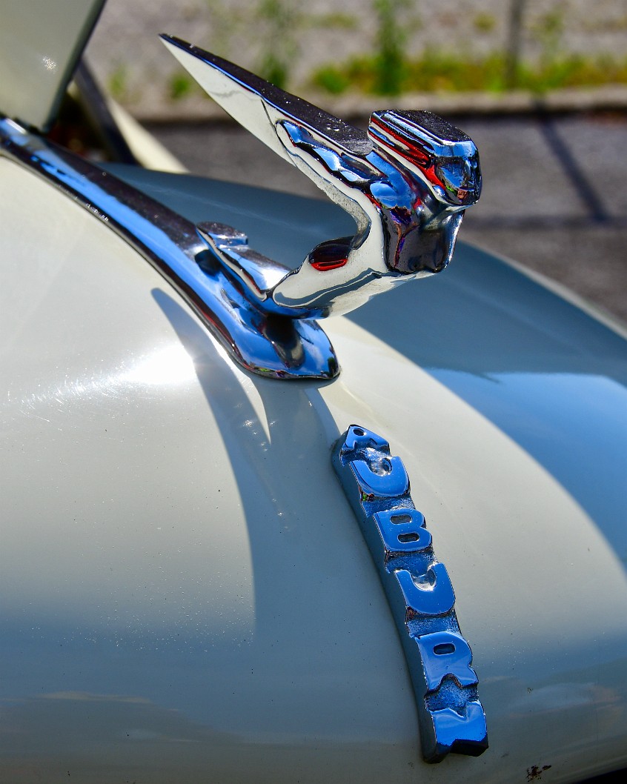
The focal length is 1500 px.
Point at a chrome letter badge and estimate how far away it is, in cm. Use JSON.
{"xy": [416, 594], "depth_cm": 56.7}
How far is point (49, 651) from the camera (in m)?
0.535
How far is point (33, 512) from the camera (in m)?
0.554
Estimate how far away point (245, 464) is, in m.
0.585
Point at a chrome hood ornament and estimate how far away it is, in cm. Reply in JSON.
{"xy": [359, 178], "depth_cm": 54.7}
